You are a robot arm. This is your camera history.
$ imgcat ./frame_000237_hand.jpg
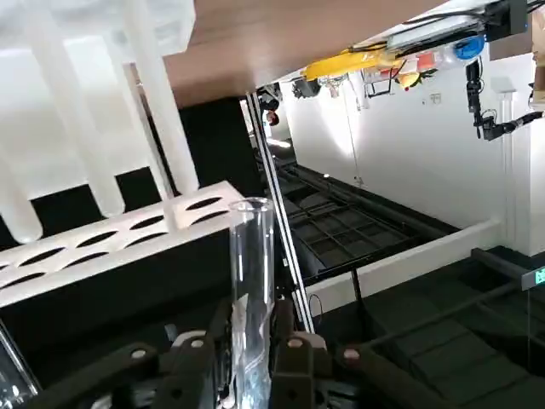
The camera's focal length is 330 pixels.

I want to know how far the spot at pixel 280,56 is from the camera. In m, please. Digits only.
0.43
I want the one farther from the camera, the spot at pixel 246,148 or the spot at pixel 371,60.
spot at pixel 246,148
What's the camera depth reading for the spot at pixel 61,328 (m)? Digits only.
1.31
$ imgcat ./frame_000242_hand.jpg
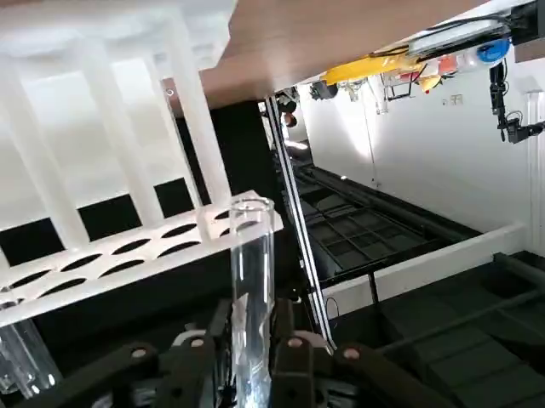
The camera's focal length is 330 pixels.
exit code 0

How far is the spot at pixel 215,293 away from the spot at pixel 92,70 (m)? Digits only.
1.42
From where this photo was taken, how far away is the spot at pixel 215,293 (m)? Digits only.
1.45
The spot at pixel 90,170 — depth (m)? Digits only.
0.16
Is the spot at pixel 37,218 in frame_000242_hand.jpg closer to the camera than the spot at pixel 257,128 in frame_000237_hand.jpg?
Yes
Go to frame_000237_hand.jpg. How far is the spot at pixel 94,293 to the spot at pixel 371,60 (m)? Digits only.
1.29
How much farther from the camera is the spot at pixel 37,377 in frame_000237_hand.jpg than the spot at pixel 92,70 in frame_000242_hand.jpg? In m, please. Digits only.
1.21
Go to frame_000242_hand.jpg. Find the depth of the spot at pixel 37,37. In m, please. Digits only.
0.10
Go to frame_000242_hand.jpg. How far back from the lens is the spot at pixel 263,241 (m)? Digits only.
0.13
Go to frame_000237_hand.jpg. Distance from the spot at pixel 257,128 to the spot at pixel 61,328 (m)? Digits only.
1.12
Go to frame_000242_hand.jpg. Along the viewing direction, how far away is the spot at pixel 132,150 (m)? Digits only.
0.12
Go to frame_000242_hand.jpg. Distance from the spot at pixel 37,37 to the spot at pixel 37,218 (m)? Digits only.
0.09
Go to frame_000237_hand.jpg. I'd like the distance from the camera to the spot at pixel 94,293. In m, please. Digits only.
1.32
